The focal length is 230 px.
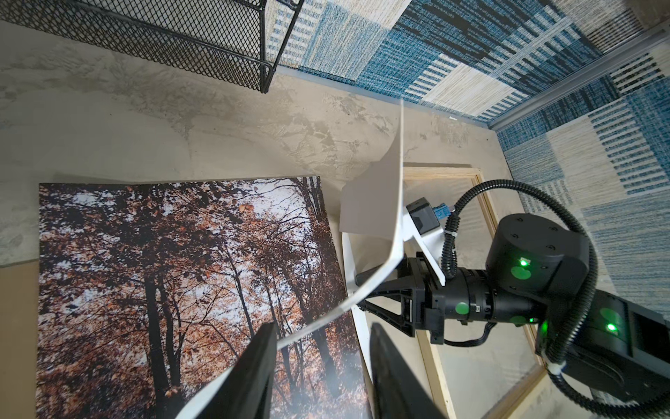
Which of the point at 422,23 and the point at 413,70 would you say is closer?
the point at 422,23

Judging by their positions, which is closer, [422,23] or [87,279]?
[87,279]

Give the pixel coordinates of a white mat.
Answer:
(377, 203)

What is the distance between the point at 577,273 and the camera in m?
0.208

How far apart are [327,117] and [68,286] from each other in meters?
0.374

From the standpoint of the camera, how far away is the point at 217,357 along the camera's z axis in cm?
24.1

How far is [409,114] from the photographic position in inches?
21.17

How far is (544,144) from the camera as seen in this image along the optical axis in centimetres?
65.6

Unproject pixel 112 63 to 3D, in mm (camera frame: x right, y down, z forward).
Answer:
(-252, -156, 278)

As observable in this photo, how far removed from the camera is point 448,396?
345mm

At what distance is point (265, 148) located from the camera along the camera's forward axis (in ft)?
1.109

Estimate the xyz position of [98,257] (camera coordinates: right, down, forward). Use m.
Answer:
(-0.212, 0.049, 0.220)

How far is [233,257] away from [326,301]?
13.2cm

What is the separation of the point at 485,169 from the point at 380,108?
364 millimetres

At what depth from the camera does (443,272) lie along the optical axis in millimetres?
271

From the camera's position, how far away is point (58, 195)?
0.215 m

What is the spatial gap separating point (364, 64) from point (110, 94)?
0.410 metres
